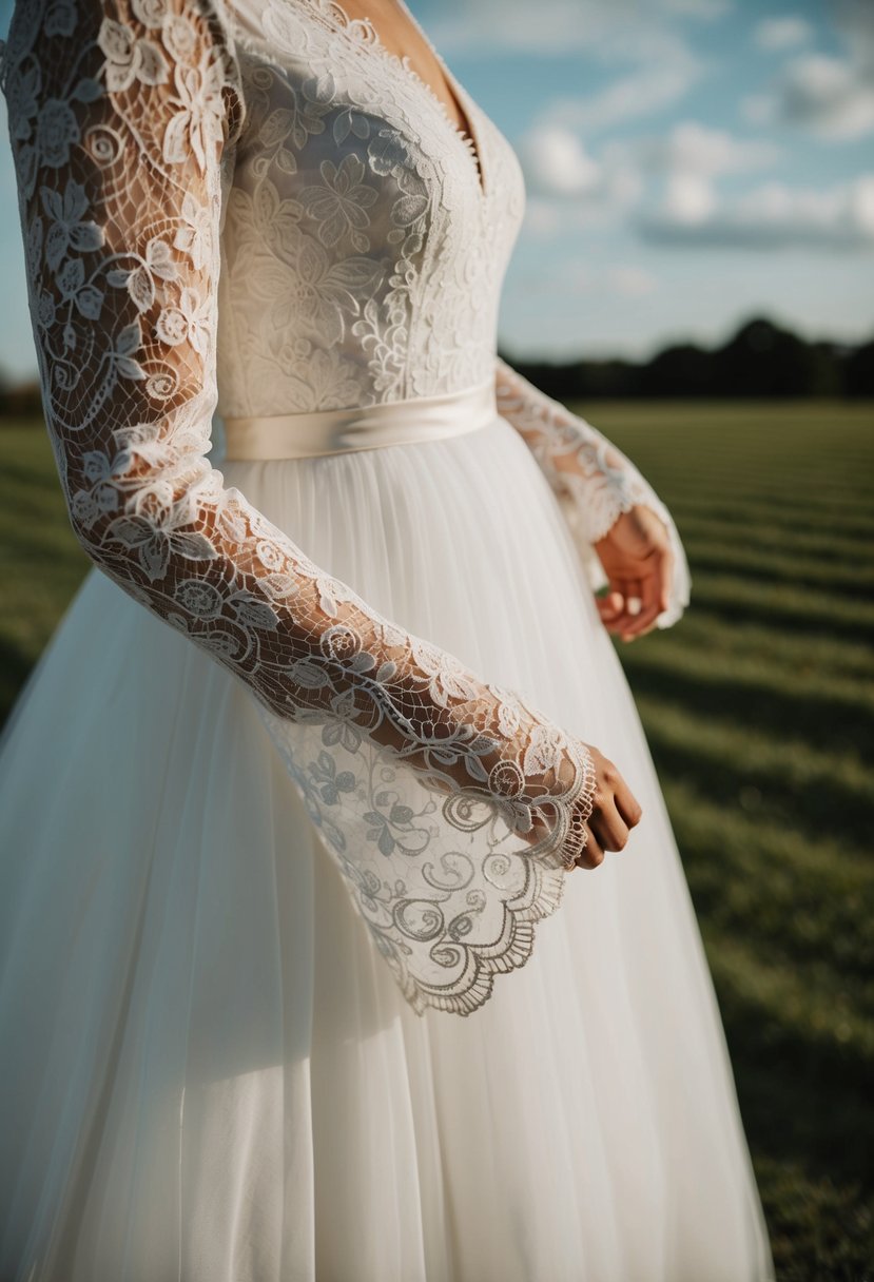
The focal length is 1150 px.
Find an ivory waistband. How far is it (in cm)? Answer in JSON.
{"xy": [361, 425], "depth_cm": 104.8}
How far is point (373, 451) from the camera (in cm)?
106.1
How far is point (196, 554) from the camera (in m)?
0.872
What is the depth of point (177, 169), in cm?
84.5
